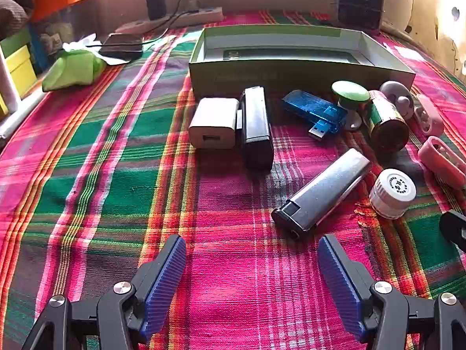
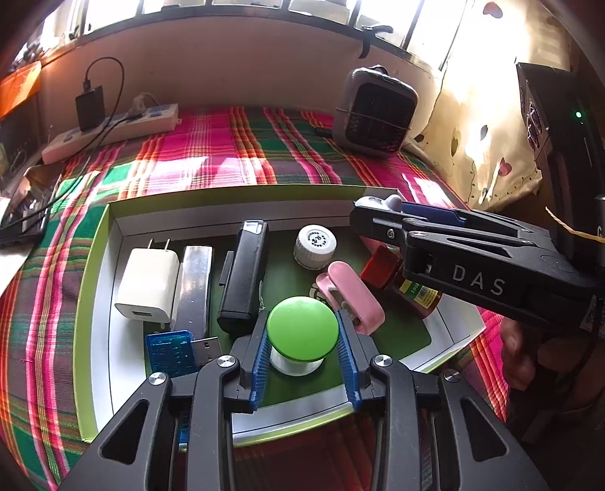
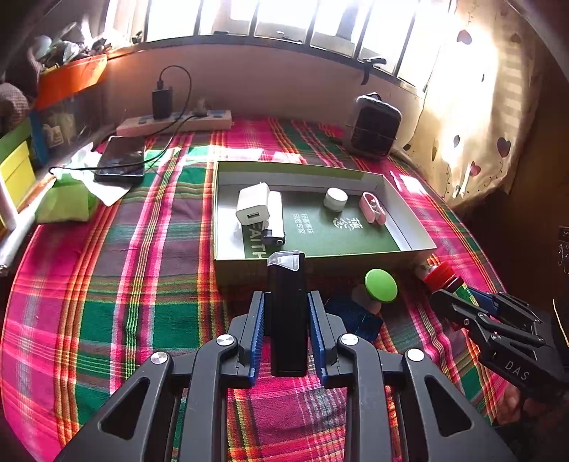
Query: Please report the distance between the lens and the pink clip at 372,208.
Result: 26.4 centimeters or so.
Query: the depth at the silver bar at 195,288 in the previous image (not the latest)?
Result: Around 12.5 centimeters.
